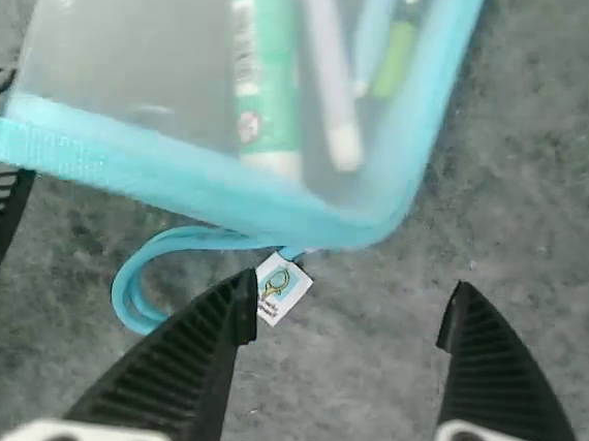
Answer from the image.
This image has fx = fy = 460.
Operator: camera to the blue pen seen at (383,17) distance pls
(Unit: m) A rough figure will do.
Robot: The depth is 0.18 meters.
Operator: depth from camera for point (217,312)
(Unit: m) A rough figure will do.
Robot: 0.11 meters or so.
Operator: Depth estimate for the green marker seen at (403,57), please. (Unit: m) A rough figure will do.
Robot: Somewhere near 0.18 meters.
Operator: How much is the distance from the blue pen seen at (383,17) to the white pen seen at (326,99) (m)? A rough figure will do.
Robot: The distance is about 0.04 meters.
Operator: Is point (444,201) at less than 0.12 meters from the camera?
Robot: no
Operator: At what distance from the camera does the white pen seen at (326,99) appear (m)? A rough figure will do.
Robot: It's about 0.18 meters away.
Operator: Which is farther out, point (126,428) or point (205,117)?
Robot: The more distant is point (205,117).
